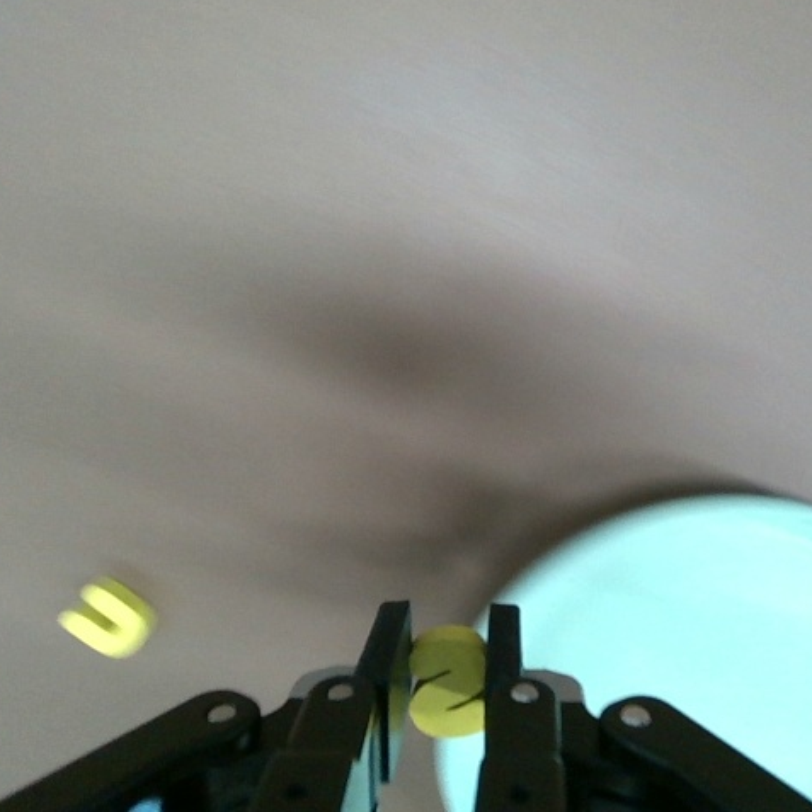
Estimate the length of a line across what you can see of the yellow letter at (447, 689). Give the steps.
True span ≈ 2.4 cm
Edge pixels: (447, 625), (447, 737)
Apparent span = 737 − 625 = 112 px
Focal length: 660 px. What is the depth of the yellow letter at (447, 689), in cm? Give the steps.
Depth = focal length × true span ÷ apparent span = 660 × 2.4 ÷ 112 = 14.1 cm
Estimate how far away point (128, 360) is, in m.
0.23
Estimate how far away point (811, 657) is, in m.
0.26
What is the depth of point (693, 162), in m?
0.21
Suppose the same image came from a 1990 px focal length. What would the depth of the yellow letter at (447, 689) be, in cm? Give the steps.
Depth = focal length × true span ÷ apparent span = 1990 × 2.4 ÷ 112 = 42.6 cm
